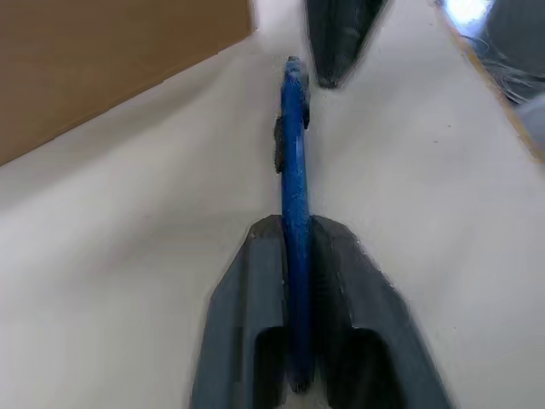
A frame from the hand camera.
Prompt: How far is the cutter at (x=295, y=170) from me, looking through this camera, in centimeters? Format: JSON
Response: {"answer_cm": 9.9}

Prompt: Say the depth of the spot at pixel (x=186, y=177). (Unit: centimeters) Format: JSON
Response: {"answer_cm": 13.1}

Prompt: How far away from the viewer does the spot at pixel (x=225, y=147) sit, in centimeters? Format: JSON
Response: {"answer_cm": 13.7}

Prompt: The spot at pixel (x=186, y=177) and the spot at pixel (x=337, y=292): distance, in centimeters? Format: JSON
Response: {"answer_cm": 8.6}

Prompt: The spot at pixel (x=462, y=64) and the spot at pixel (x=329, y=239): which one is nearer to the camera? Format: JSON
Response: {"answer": "spot at pixel (x=329, y=239)"}

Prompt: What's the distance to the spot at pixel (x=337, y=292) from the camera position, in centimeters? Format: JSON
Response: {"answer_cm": 6.5}

